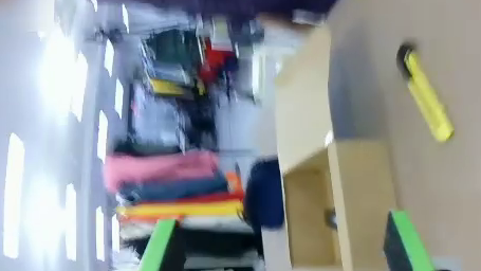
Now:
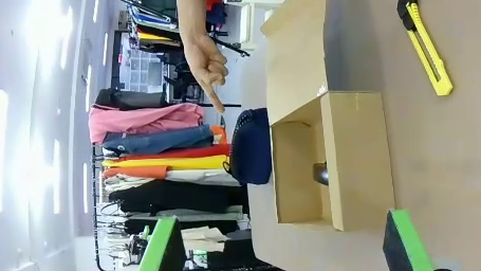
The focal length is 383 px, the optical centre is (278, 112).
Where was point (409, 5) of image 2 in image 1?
[408, 55]
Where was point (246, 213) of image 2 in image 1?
[261, 258]
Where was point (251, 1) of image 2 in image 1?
[262, 55]
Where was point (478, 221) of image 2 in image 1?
[478, 256]
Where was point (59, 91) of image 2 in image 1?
[74, 139]
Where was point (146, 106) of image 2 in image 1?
[160, 153]
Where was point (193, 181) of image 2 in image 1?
[209, 229]
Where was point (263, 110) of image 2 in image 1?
[275, 160]
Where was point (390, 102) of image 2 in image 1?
[394, 147]
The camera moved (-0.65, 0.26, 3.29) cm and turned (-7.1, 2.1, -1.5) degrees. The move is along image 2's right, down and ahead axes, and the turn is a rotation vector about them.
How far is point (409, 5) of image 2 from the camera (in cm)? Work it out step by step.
In image 1: (408, 55)
Lens distortion: too large to triangulate
Depth by eye ≈ 43.8 cm
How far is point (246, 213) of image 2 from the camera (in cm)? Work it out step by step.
In image 1: (261, 258)
Lens distortion: too large to triangulate
Depth by eye ≈ 226.9 cm
